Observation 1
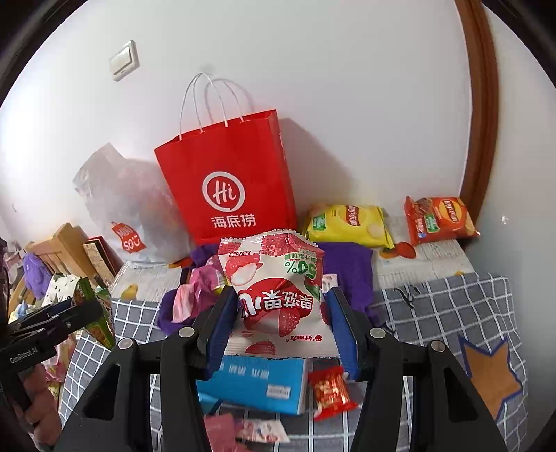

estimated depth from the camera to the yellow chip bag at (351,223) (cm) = 41.6
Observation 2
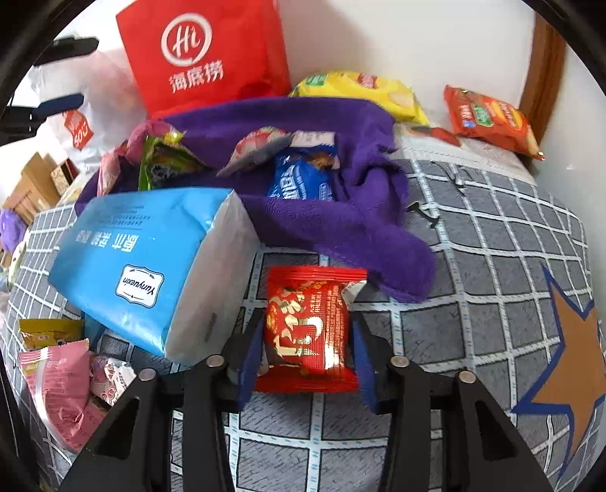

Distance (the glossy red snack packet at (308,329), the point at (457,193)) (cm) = 17.3
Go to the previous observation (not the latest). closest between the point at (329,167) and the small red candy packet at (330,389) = small red candy packet at (330,389)
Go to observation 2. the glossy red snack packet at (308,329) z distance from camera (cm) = 9.9
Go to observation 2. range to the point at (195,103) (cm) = 25.8
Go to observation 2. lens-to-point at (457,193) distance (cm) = 16.9
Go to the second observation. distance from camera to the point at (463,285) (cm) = 12.2
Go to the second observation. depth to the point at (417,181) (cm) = 17.6
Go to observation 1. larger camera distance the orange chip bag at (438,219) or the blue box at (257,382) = orange chip bag
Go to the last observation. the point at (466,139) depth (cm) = 24.5
